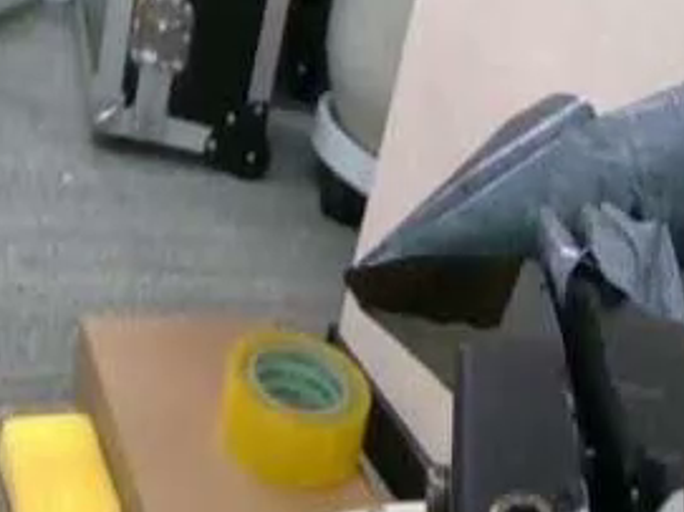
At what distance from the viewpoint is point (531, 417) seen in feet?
0.33

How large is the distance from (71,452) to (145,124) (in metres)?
0.66

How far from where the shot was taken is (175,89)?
125.8 cm

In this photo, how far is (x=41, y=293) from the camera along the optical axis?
2.925ft

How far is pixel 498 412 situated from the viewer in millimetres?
101

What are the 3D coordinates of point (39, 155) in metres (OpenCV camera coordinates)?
(-0.388, -0.097, 1.150)

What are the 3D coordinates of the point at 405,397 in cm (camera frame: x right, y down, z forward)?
(6.3, 10.3, 79.6)

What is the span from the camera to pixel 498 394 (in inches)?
4.09

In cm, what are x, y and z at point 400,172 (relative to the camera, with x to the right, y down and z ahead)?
(6.0, -6.1, 81.7)

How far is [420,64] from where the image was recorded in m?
0.79

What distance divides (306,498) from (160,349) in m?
0.19

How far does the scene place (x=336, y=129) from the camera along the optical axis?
1349 millimetres

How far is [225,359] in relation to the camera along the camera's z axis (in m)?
0.77

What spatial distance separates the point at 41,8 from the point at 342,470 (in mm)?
1251

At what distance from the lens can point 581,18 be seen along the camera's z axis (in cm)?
60.9

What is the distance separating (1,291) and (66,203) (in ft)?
0.70

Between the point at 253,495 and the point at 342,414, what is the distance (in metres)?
0.08
